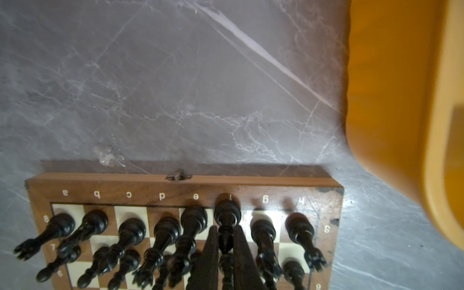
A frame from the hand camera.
How far in front of the end effector tip, along its axis, is the square brown-and-cream chessboard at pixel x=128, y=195?
3.2 centimetres.
Distance between end-effector fingertips and the yellow tub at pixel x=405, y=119?
9.8 centimetres.
What lateral offset do the fingertips have to make up to be aligned with the square brown-and-cream chessboard?
7.3 centimetres left.
